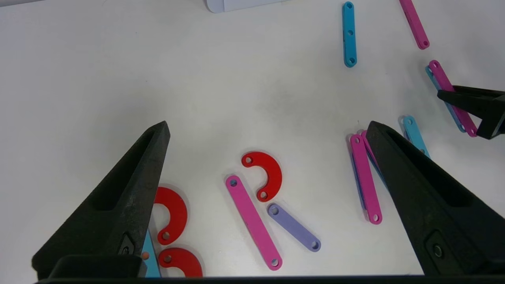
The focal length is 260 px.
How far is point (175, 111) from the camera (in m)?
0.346
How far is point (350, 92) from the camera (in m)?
0.402
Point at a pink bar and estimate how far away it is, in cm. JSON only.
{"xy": [258, 232], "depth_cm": 32.2}
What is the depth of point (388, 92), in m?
0.416
